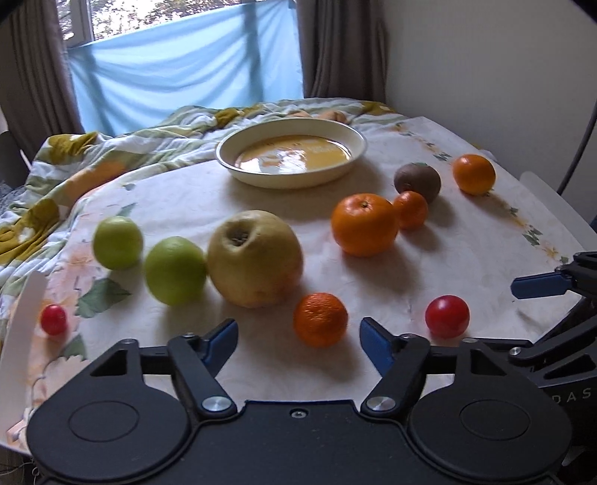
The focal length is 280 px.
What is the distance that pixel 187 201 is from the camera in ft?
1.023

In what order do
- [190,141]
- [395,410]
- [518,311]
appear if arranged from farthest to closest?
[190,141]
[518,311]
[395,410]

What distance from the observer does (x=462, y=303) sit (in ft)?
0.552

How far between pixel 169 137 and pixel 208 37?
76.0cm

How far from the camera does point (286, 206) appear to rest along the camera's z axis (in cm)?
29.0

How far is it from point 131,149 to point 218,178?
2.215 feet

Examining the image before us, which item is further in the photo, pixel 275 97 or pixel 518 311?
pixel 275 97

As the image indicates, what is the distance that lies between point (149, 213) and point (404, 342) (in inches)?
12.41

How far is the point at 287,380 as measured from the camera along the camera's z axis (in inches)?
6.48

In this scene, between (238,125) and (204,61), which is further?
(204,61)

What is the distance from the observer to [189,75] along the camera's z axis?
46.01 inches

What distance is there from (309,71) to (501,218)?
138.2 cm

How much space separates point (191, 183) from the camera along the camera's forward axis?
1.118 ft

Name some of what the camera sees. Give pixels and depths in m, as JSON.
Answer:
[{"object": "large yellow-green apple", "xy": [255, 258], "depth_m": 0.172}]

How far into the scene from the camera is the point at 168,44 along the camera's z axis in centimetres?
100.0

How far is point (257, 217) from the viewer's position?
185 mm

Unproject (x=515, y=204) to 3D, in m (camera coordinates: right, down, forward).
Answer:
(0.288, -0.075, 0.282)

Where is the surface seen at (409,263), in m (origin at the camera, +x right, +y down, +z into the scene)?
(0.095, 0.002, 0.227)
